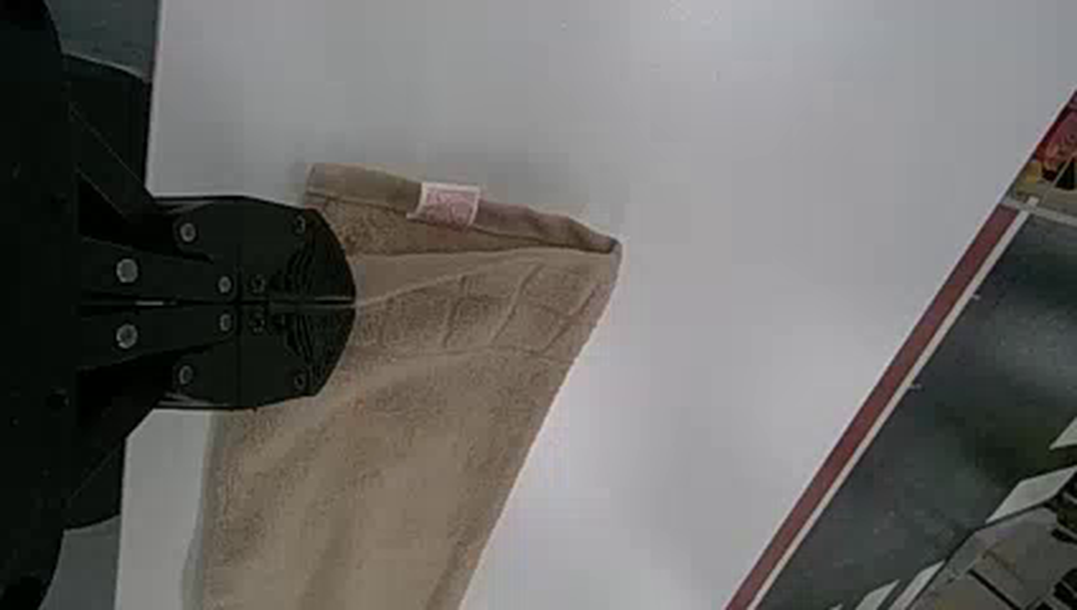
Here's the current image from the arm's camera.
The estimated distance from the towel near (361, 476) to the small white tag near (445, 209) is 15.2 cm.
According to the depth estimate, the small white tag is 24.1 cm from the camera.
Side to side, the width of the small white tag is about 1.8 cm.
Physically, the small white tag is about 2.5 cm in length.
